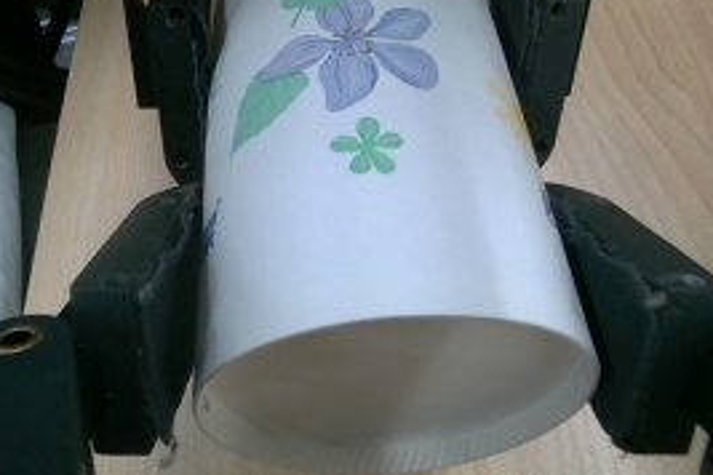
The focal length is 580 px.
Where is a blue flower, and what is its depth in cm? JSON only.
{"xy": [359, 46], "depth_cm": 7.6}
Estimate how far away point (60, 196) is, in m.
0.241
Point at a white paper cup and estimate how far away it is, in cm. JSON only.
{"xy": [396, 353], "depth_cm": 6.4}
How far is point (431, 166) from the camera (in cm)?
6.8
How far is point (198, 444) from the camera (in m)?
0.181
